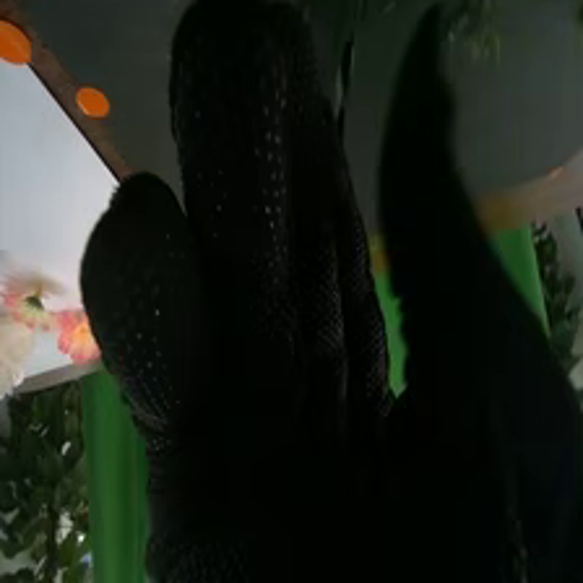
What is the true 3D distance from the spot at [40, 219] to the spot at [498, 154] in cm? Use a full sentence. The spot at [40, 219] and the spot at [498, 154] are 37.8 centimeters apart.
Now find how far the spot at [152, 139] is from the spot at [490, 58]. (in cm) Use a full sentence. The Euclidean distance from the spot at [490, 58] to the spot at [152, 139] measures 21.1 centimeters.
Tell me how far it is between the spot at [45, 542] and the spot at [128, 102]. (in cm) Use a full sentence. distance from the spot at [45, 542] to the spot at [128, 102] is roughly 331.7 centimeters
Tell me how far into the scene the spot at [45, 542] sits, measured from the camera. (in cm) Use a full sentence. From the viewpoint of this photo, the spot at [45, 542] is 246.3 centimeters away.
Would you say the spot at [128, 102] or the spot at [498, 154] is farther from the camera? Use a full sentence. Depth comparison of the spot at [128, 102] and the spot at [498, 154]: the farther is the spot at [498, 154].
